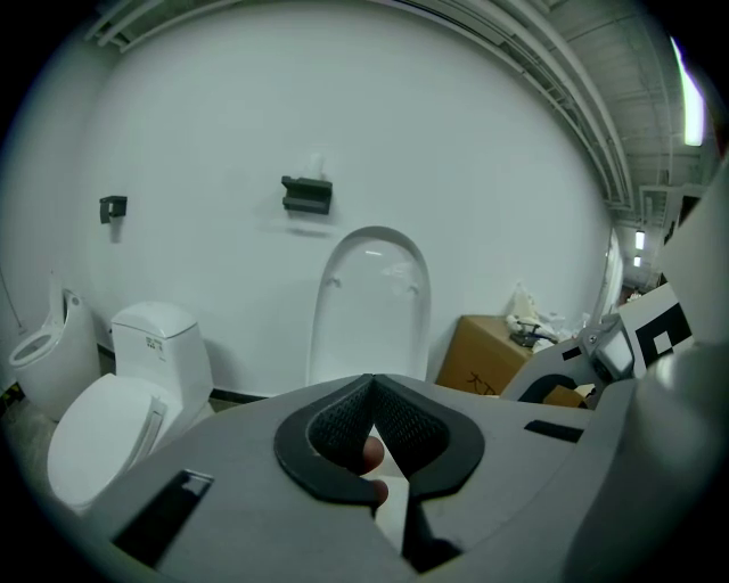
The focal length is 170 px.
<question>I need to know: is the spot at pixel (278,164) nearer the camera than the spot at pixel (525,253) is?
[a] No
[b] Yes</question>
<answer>[b] Yes</answer>
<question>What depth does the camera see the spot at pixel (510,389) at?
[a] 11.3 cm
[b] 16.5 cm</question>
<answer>[a] 11.3 cm</answer>
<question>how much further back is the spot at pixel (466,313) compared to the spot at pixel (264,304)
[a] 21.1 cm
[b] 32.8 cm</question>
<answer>[a] 21.1 cm</answer>
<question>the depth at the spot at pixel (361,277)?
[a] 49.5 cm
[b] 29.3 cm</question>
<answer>[a] 49.5 cm</answer>
